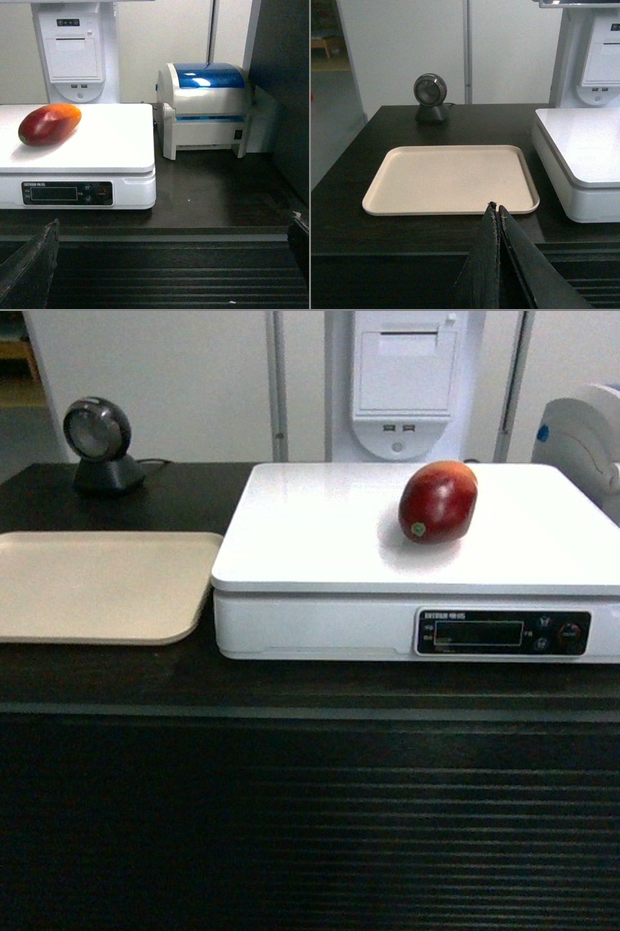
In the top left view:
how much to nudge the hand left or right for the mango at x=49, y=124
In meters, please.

left by 0.155

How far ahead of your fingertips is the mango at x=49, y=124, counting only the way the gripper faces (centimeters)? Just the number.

31.5

